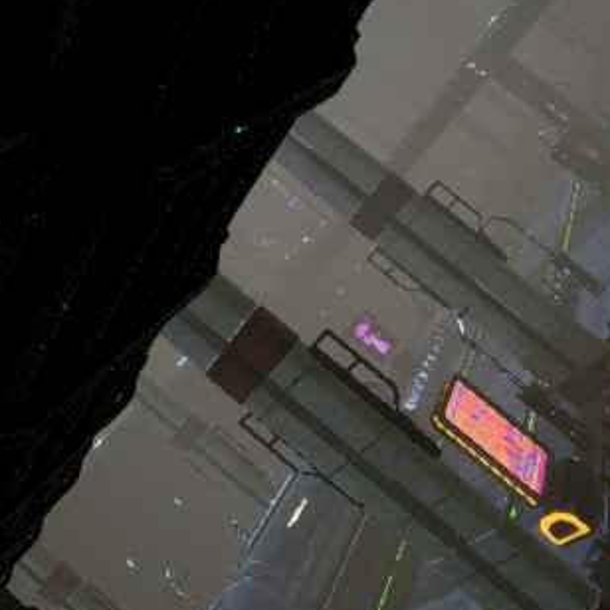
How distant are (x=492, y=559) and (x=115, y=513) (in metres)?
31.2

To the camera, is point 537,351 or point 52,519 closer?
point 537,351

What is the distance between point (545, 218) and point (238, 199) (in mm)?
58093

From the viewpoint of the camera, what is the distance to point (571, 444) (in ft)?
72.5

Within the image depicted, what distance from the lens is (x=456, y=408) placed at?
37940 millimetres

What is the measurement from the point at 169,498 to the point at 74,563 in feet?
28.3

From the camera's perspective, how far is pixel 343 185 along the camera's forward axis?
74.5 feet

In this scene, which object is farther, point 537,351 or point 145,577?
point 145,577

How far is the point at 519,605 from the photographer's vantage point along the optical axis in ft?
45.8

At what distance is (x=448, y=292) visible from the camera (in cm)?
2321

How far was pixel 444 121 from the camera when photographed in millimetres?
55233

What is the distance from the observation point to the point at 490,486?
2712cm

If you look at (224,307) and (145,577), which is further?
(145,577)

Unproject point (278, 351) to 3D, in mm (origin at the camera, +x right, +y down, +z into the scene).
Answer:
(-632, 1004, 13212)

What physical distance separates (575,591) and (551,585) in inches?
17.3

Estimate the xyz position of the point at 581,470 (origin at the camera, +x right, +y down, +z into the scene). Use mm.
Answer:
(7532, 4758, 19108)

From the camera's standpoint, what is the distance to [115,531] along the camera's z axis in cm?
3829

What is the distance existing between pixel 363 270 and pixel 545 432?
54661mm

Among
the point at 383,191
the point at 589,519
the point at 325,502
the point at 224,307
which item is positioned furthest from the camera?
the point at 325,502

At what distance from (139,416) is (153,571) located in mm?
12116

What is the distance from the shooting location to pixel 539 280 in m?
44.9

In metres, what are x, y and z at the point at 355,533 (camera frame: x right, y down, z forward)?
(1.92, 9.37, 25.74)

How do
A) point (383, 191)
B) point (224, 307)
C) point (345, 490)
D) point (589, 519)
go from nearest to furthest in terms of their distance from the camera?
point (224, 307), point (345, 490), point (589, 519), point (383, 191)
